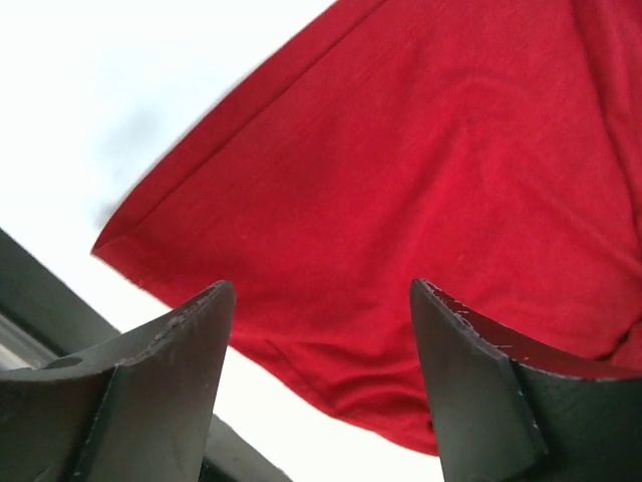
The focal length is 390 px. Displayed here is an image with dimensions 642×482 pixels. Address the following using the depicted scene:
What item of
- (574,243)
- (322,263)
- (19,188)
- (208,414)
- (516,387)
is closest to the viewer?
(516,387)

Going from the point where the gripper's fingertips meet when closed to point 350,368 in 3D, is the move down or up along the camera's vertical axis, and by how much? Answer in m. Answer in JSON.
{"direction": "down", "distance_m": 0.059}

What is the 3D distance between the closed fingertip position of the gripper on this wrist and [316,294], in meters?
0.08

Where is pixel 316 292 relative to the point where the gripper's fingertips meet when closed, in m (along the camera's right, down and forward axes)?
(-0.002, 0.012, 0.078)

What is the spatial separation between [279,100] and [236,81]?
0.02m

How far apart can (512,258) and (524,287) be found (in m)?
0.03

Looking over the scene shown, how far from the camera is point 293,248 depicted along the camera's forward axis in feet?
0.72

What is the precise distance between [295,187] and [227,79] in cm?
6.3

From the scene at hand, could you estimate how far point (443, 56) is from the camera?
228 mm

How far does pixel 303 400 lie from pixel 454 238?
13.8cm

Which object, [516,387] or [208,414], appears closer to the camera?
[516,387]

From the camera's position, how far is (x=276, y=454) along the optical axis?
244mm

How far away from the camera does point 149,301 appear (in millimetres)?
202

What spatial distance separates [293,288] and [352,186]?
0.07 m

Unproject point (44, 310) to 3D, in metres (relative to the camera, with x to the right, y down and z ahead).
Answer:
(-0.138, 0.035, 0.194)

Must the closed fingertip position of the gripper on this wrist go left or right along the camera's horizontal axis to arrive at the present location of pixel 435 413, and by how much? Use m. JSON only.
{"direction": "right", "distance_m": 0.034}

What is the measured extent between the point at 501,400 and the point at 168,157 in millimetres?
175

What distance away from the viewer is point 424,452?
27.3 cm

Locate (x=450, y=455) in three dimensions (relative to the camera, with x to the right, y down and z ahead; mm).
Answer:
(33, 54, 99)

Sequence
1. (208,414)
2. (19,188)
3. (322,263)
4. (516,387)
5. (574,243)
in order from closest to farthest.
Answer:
1. (516,387)
2. (208,414)
3. (19,188)
4. (322,263)
5. (574,243)

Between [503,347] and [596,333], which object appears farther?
[596,333]

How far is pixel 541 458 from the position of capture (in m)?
0.06

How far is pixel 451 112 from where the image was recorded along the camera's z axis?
23.7 centimetres

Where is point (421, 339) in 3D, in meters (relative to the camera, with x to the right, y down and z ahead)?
(0.032, 0.032, 0.127)

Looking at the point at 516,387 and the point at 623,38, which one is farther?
the point at 623,38

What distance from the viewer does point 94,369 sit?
0.07 meters

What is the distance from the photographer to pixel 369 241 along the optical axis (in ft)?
0.77
